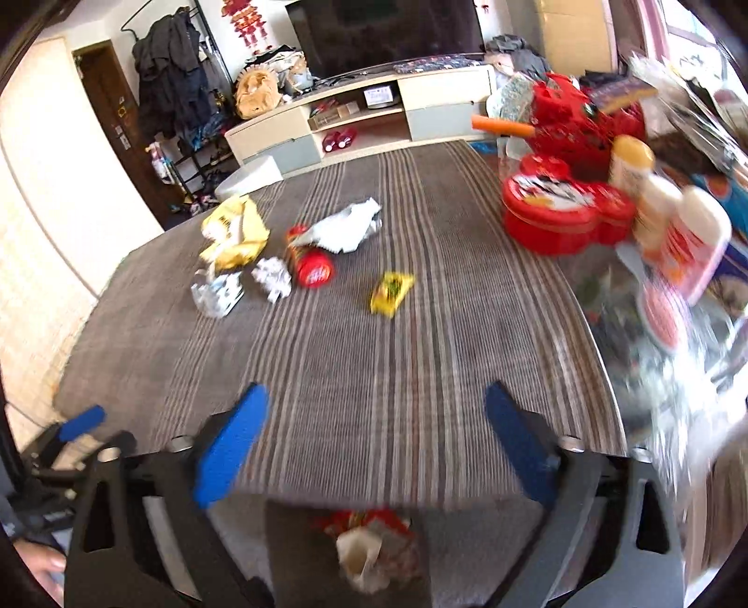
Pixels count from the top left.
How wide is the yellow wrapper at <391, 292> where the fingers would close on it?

2.4 centimeters.

